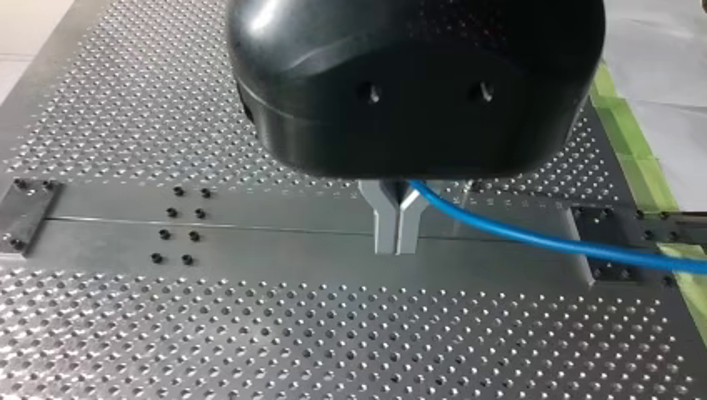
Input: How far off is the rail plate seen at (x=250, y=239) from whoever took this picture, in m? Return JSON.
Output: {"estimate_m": 0.537}
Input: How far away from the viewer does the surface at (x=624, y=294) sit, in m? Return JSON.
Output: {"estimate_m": 0.519}
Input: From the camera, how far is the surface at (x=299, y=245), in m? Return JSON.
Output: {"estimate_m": 0.535}
